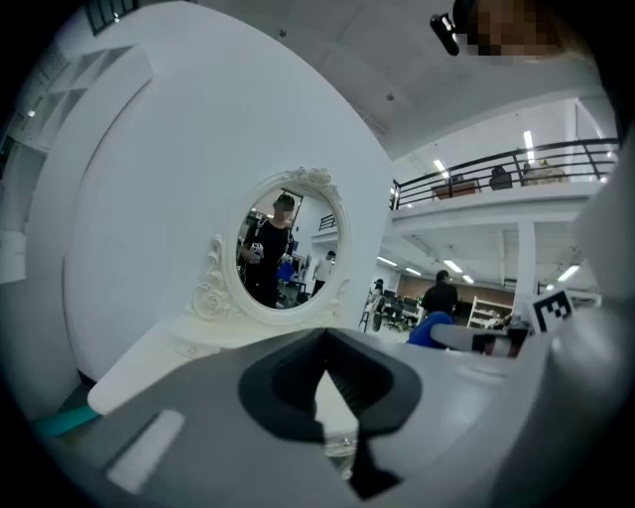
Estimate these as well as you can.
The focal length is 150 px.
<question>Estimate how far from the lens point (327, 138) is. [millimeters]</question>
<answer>Somewhere near 677 millimeters.</answer>
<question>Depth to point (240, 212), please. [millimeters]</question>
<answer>Around 508 millimeters.</answer>
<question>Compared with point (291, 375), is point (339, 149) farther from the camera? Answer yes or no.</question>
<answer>yes</answer>
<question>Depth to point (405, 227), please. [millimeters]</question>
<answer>2764 millimeters, roughly.</answer>
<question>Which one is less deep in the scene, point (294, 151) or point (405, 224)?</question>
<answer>Point (294, 151) is in front.</answer>
